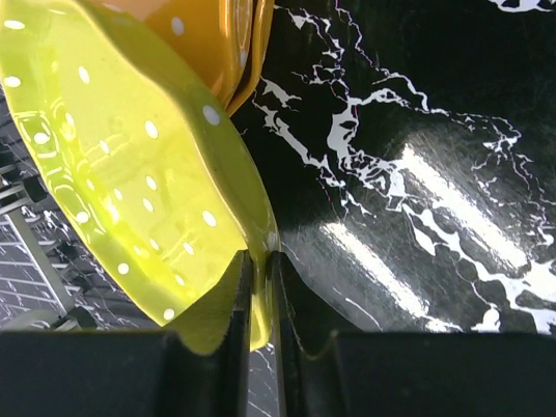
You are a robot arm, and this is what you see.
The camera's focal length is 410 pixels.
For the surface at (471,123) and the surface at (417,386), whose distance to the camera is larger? It's the surface at (471,123).
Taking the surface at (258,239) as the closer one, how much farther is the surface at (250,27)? by 31mm
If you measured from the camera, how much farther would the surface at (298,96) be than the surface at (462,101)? The gap is 38mm.
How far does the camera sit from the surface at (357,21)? Around 171mm.
